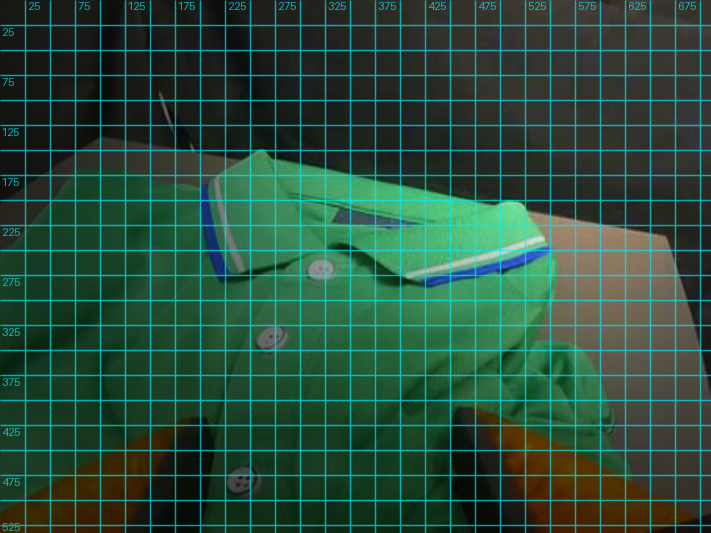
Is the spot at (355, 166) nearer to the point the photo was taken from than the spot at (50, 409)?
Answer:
No.
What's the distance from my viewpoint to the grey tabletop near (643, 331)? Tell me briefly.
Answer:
It's 22.8 cm away.
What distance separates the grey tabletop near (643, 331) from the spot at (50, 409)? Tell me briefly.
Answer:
I get 24.8 cm.
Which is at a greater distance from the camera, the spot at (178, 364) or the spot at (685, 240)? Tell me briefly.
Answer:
The spot at (685, 240) is the more distant one.
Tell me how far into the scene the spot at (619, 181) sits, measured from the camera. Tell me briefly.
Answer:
It's about 71.1 cm away.
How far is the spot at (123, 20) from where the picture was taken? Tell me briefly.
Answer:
73.5 cm from the camera.
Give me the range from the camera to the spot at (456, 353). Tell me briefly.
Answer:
Somewhere near 16.0 cm.
